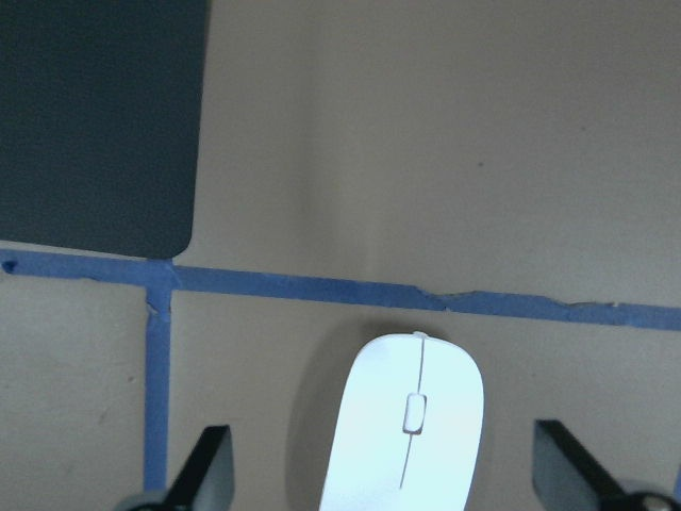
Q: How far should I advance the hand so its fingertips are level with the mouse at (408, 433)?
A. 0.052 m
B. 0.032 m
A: B. 0.032 m
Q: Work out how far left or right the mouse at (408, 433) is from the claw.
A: 0.014 m right.
